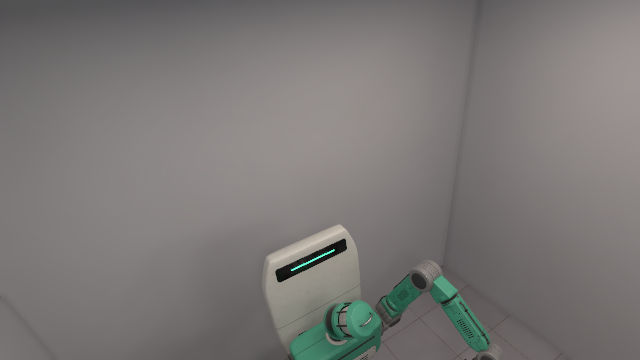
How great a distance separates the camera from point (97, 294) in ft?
5.171

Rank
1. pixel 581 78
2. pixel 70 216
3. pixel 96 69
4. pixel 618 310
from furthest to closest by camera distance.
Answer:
pixel 618 310 > pixel 581 78 > pixel 70 216 > pixel 96 69

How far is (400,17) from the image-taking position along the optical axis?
6.038ft

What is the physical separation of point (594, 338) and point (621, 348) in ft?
0.467

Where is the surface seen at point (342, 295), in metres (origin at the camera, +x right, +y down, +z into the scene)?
(0.103, 0.527, 1.455)

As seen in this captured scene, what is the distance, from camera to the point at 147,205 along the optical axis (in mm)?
1530

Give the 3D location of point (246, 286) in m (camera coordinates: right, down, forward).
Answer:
(-0.471, 0.683, 2.045)

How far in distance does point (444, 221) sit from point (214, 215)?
83.63 inches

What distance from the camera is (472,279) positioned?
2.964 m

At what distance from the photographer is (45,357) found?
1.525 meters

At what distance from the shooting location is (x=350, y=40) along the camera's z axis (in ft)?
5.693

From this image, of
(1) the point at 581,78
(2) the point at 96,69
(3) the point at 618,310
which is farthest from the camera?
(3) the point at 618,310

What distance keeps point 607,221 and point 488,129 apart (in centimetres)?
89.3

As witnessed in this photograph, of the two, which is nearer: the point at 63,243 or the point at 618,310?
the point at 63,243

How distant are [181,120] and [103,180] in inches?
16.57

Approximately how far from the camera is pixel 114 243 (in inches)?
59.90

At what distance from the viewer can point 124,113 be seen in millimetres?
1335

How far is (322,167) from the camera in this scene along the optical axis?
1980 mm

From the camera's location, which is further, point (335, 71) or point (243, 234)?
point (243, 234)

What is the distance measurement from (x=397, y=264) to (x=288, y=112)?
70.83 inches

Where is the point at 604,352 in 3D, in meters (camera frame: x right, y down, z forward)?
(1.893, 1.148, 2.122)

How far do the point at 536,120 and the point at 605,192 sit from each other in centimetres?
55.6
